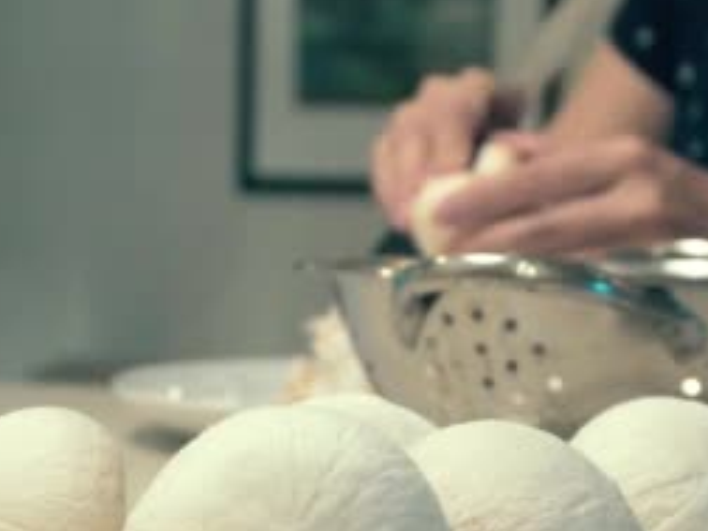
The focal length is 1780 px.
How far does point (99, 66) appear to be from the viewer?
3.22 metres

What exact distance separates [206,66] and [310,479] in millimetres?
2885

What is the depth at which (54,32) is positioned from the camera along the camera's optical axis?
3.24 meters

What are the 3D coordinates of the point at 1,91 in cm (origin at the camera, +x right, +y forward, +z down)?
(-64, 328, -32)

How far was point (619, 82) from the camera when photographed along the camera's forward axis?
1.29 meters

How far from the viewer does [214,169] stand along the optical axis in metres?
3.19

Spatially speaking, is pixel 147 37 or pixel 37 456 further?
pixel 147 37

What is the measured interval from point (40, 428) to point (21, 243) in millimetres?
2960

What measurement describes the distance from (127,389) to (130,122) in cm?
240

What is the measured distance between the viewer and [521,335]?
0.62 metres

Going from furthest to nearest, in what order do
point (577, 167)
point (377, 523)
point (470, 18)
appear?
point (470, 18), point (577, 167), point (377, 523)

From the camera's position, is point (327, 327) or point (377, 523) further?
point (327, 327)

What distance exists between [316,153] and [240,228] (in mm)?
201

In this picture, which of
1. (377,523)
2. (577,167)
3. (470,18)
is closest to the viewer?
(377,523)

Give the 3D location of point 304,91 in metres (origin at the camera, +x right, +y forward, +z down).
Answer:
(-0.08, 3.11, -0.30)

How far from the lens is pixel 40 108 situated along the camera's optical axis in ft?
10.7

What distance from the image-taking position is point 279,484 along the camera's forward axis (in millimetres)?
332

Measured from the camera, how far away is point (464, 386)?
65 cm

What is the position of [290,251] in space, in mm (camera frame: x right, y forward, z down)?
(-111, 3147, -24)

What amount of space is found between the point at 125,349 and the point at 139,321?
6 cm

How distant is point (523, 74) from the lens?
3.05 ft

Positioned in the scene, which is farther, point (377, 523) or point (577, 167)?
point (577, 167)

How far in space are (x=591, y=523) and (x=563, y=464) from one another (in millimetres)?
15
